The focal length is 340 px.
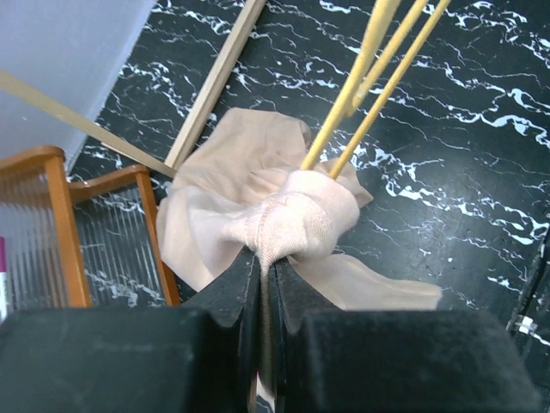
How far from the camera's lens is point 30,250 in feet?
1.30

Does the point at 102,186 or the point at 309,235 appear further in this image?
the point at 102,186

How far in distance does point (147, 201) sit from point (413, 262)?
1.306 feet

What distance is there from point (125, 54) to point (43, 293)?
16.49 inches

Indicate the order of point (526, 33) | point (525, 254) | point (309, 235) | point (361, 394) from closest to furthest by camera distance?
point (361, 394)
point (309, 235)
point (525, 254)
point (526, 33)

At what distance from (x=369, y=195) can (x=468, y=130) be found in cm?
17.3

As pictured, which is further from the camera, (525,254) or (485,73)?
(485,73)

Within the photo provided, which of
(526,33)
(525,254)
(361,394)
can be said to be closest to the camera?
(361,394)

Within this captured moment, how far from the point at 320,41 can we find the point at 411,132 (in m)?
0.20

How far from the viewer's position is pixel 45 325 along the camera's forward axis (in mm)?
33

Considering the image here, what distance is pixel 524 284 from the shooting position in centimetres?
44.4

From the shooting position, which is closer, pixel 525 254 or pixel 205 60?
pixel 525 254

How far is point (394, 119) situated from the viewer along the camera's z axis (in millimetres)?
500

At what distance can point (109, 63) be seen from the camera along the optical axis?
572 mm

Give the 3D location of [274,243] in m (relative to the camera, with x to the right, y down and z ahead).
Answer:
(0.002, 0.012, 0.121)

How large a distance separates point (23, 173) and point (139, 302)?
0.24 m

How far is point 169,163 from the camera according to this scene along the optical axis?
49.9 cm

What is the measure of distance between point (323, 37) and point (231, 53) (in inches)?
5.87

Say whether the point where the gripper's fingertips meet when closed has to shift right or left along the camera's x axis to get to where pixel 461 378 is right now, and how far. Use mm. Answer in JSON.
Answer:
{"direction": "right", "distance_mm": 19}

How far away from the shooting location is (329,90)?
0.52 meters

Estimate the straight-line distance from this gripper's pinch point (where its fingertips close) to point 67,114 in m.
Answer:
0.24

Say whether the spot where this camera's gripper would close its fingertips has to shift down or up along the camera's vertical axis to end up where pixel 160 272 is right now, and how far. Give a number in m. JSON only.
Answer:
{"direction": "down", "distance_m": 0.074}

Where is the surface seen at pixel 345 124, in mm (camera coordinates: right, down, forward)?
(116, -128, 510)

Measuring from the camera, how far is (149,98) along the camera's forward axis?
568 mm

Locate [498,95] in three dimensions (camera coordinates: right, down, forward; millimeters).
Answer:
(332, -163, 482)

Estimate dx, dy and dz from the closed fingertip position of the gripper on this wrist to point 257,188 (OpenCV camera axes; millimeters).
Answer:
(-14, -48, 317)

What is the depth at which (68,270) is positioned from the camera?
0.38 meters
